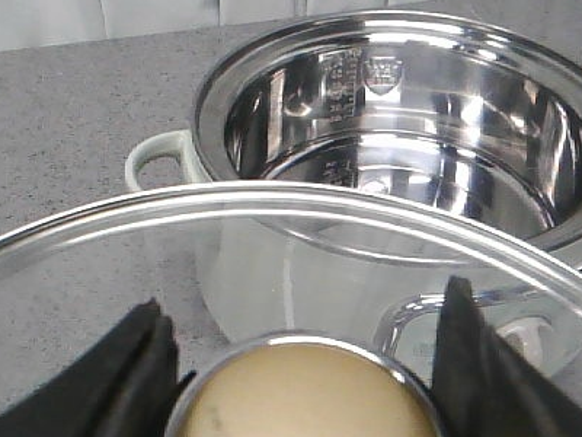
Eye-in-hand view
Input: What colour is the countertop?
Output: Speckled grey
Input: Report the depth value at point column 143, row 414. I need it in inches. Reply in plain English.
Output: Point column 143, row 414 appears at a camera distance of 4.0 inches.
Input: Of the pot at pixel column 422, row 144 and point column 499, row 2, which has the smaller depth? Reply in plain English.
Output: Looking at the pot at pixel column 422, row 144 and point column 499, row 2, what sits nearer the lens is the pot at pixel column 422, row 144.
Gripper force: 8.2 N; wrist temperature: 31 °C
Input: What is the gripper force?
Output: The gripper force is 8.2 N.
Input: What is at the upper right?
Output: An open, empty pot
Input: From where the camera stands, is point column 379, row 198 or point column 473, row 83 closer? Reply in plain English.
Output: In the comparison between point column 379, row 198 and point column 473, row 83, the closer to the camera is point column 379, row 198.
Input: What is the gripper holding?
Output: It is holding a clear lid by its round knob.
